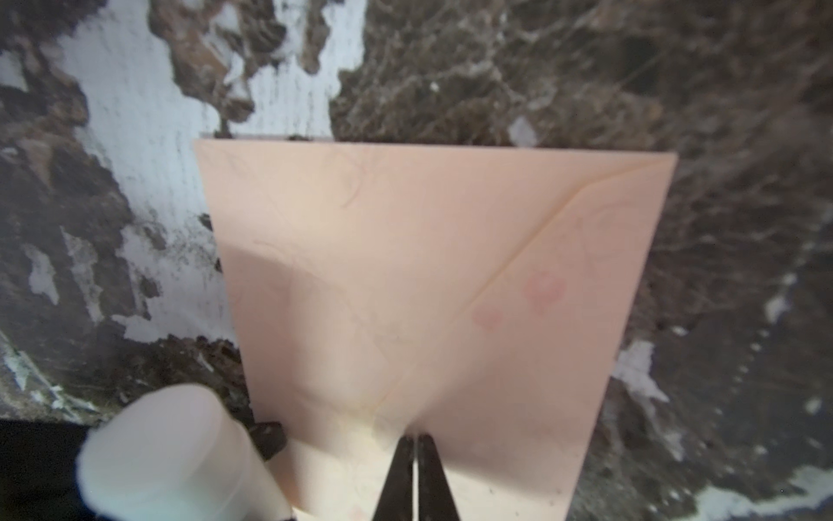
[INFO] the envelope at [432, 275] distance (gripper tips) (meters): 0.051
